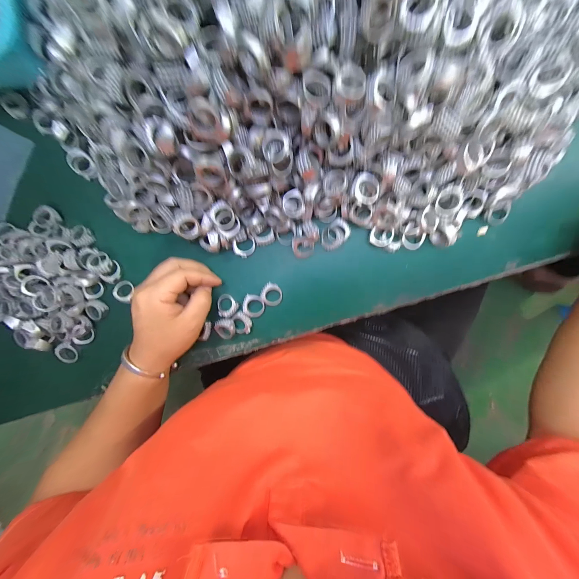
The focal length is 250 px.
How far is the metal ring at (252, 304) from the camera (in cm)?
27.8
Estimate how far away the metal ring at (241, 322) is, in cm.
28.1
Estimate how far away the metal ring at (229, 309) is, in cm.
28.0
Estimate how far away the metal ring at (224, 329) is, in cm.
28.0
